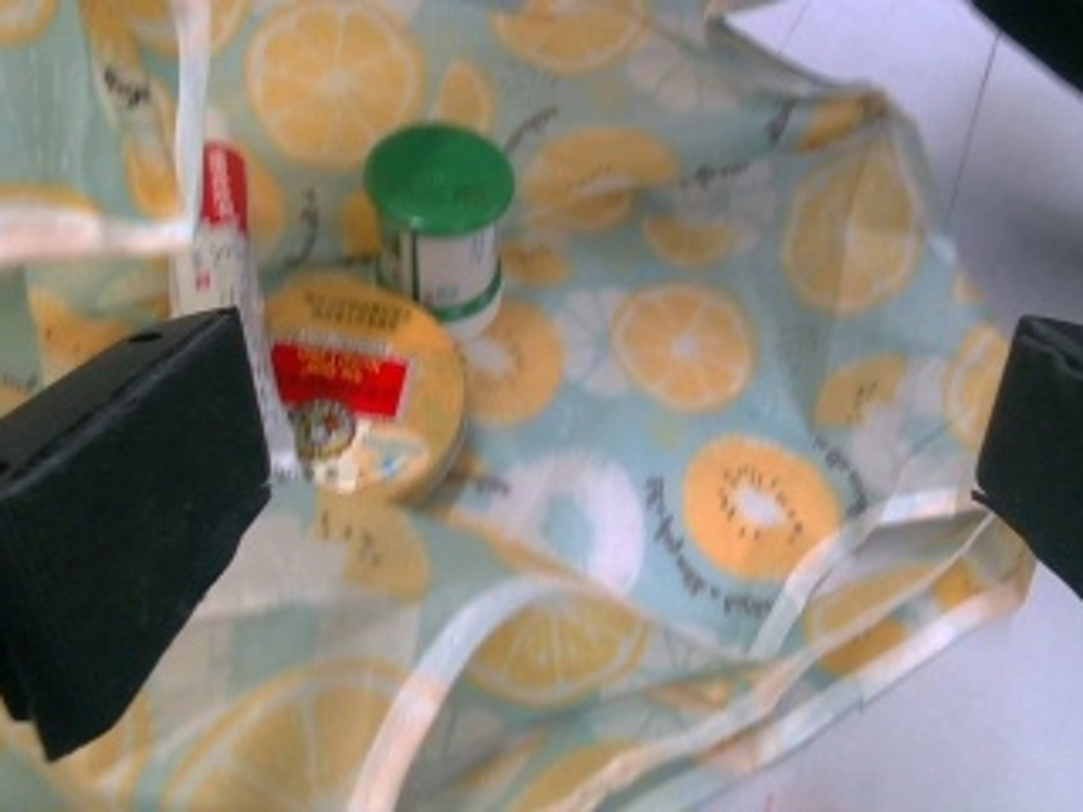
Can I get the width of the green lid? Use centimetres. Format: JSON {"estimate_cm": 3.8}
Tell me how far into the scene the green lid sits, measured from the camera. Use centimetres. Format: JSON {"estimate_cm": 19.7}
